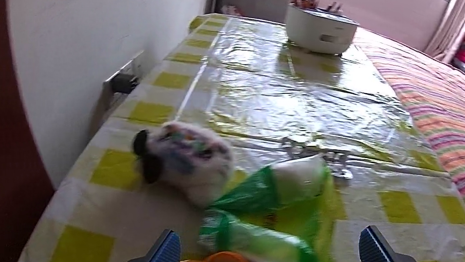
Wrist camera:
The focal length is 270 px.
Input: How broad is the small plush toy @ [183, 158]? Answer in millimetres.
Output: roughly 65 mm
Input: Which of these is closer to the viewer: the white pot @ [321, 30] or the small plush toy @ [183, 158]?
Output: the small plush toy
